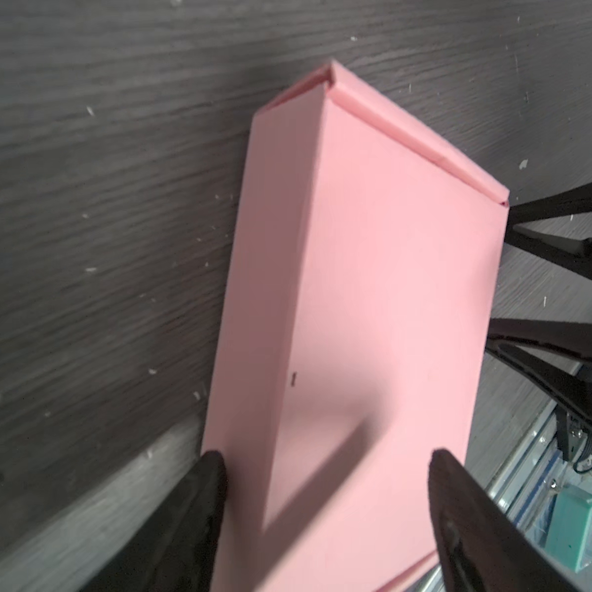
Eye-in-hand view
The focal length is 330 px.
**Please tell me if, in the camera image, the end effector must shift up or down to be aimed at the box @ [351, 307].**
up

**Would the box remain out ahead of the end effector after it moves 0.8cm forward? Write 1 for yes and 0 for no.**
1

